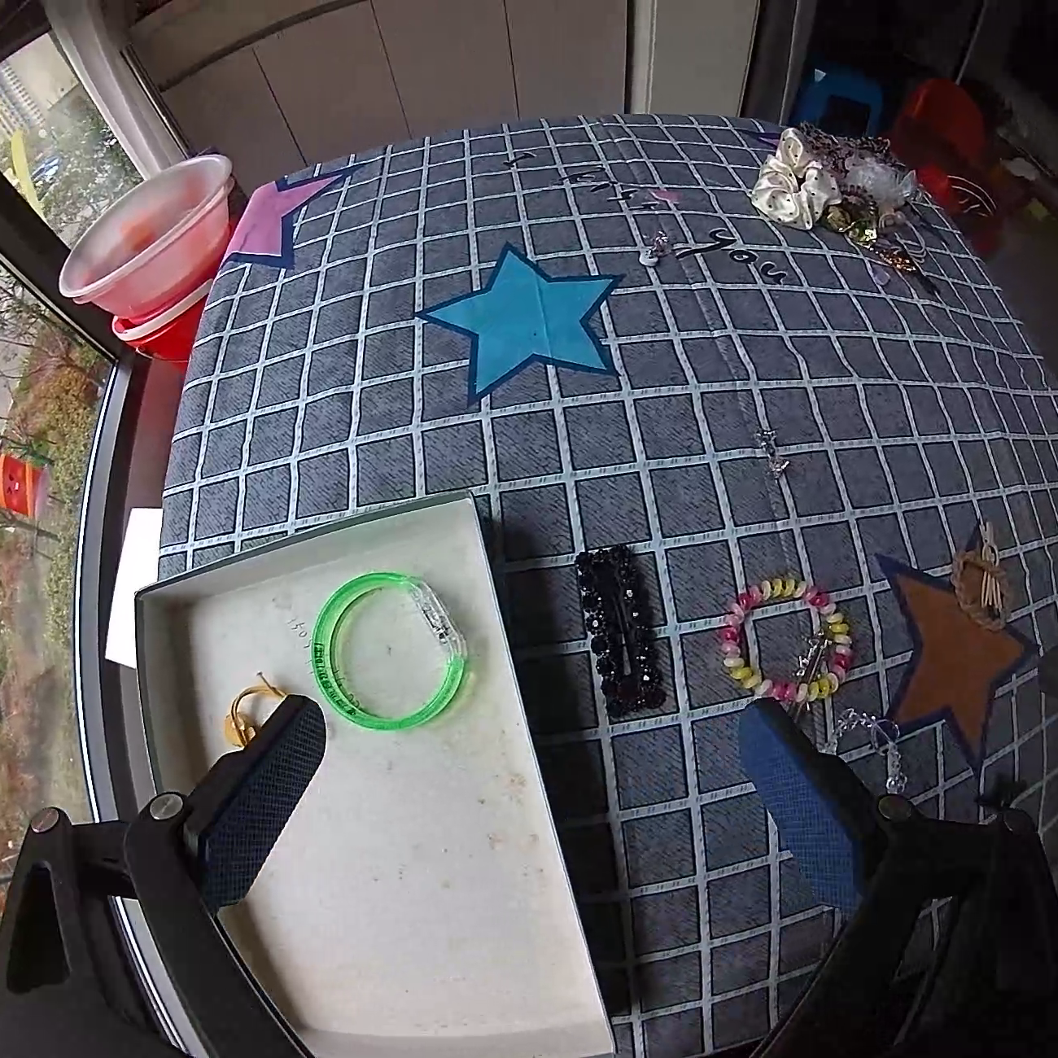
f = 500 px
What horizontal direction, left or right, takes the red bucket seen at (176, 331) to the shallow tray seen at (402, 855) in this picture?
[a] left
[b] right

[b]

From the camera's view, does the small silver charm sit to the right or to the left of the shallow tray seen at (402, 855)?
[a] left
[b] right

[b]

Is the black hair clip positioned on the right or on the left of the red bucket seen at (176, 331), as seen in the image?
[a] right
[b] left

[a]

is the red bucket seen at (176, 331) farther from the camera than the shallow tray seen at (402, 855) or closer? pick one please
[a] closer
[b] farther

[b]

